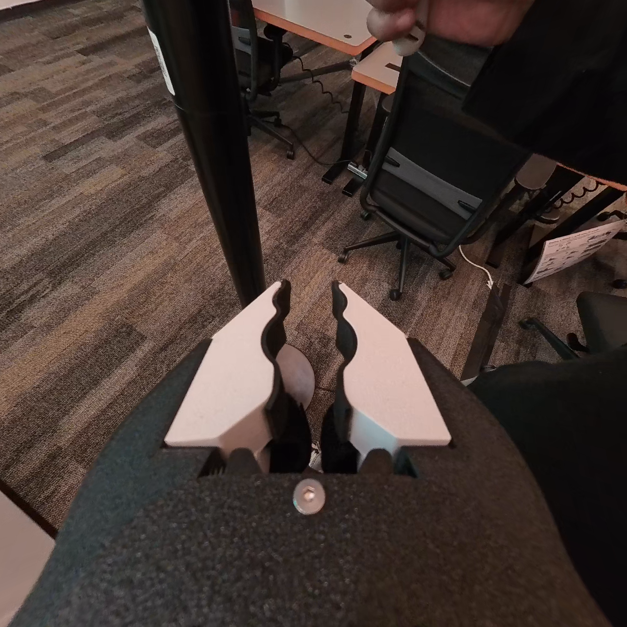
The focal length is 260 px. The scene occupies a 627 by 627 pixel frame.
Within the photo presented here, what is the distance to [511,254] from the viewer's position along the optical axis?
5.623 ft

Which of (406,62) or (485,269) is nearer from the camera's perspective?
(406,62)

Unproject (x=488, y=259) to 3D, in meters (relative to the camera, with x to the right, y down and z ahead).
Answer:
(1.095, -0.338, 1.647)

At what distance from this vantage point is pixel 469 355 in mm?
1378

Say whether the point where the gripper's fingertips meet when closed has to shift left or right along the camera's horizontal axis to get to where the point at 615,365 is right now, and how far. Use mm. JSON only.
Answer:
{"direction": "right", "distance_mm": 223}

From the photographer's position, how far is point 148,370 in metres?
1.197

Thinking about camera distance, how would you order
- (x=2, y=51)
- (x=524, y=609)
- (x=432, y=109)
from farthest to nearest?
(x=2, y=51), (x=432, y=109), (x=524, y=609)

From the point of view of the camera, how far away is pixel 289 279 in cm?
148.0

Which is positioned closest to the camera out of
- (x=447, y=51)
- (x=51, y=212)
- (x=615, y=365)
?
(x=615, y=365)

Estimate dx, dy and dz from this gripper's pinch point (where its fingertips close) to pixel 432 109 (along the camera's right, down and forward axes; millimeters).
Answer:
(368, -617, 662)

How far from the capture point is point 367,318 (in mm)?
107

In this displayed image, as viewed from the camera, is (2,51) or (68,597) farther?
(2,51)

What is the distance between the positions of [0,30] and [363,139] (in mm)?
3353

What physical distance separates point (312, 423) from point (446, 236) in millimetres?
979

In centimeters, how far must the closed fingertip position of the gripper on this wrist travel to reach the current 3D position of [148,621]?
13.1

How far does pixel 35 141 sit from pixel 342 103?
2.290 m

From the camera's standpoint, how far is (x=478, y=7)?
18.7cm

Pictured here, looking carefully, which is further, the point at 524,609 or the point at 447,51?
the point at 447,51

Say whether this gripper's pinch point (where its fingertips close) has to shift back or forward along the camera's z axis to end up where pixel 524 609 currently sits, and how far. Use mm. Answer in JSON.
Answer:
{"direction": "back", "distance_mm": 115}

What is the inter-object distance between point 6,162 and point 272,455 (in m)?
2.508

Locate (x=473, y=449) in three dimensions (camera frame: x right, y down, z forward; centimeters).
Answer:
(3.7, 3.2, 6.1)

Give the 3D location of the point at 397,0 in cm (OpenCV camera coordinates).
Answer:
(5.7, -21.4, 18.0)

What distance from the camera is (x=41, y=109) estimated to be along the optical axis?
6.257ft

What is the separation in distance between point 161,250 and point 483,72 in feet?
5.327

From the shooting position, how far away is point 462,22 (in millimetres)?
197

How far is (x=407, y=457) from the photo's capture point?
0.062 m

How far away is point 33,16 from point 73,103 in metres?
1.540
